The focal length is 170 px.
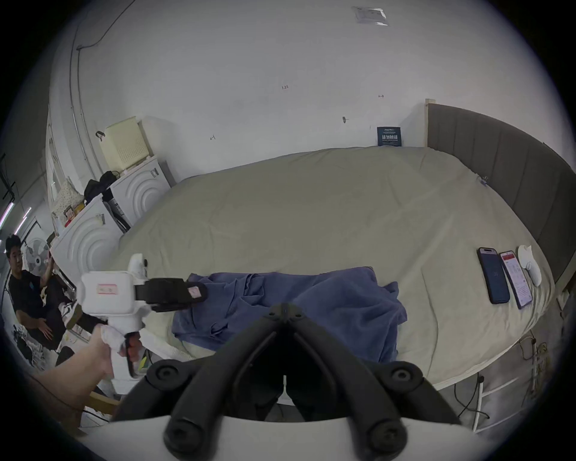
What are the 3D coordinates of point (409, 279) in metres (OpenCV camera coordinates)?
(0.231, 0.091, 0.262)

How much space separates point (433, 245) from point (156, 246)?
895mm

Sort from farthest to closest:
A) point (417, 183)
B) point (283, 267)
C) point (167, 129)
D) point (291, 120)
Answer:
point (167, 129)
point (291, 120)
point (417, 183)
point (283, 267)

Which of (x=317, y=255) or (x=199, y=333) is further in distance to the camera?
(x=317, y=255)

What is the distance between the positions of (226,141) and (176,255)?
1.020m

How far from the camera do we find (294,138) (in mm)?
1058

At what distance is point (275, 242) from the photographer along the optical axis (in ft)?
1.388

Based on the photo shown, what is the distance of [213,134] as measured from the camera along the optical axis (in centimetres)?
111.1

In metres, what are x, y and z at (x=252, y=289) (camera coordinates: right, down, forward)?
(-0.067, 0.109, 0.303)

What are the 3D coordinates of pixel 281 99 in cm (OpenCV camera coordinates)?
(-4.1, -85.4, 89.5)

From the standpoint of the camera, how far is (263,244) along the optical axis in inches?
16.77

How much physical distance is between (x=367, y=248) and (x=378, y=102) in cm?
105.3

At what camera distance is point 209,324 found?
25.4cm

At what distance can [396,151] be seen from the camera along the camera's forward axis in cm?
77.9

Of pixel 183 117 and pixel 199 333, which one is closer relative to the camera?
pixel 199 333

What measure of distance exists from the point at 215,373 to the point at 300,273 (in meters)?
0.303

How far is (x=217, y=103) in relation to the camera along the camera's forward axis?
0.941m

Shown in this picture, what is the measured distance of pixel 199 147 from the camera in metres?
1.196

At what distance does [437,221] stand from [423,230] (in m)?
0.066

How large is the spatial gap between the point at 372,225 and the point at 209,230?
19.46 inches

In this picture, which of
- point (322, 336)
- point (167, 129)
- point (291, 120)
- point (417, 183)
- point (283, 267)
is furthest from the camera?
point (167, 129)

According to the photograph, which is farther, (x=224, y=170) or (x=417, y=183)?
(x=224, y=170)

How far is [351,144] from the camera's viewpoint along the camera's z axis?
1016 millimetres
